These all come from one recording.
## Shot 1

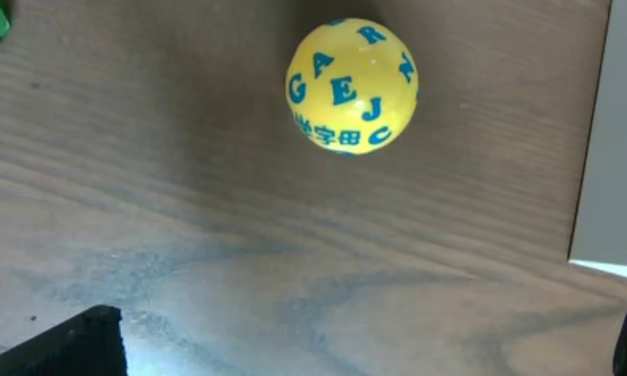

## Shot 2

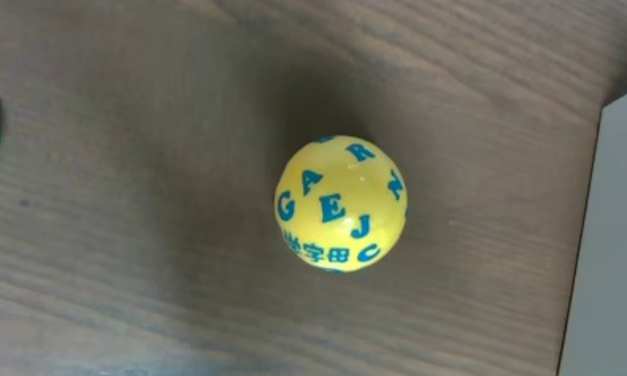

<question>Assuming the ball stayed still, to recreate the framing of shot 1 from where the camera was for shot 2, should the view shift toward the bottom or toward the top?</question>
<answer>Toward the bottom.</answer>
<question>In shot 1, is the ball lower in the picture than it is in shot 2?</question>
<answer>No.</answer>
